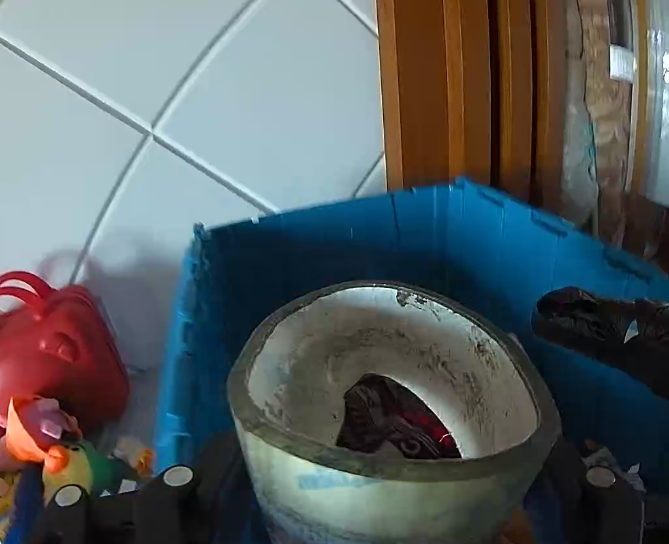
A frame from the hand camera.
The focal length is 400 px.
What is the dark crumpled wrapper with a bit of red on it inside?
The round, scuffed container
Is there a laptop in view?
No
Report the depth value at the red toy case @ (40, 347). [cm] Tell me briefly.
It's about 47.7 cm away.
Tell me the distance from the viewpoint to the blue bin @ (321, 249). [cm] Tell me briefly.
The camera is 56.9 cm from the blue bin @ (321, 249).
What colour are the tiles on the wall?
The wall tiles are white.
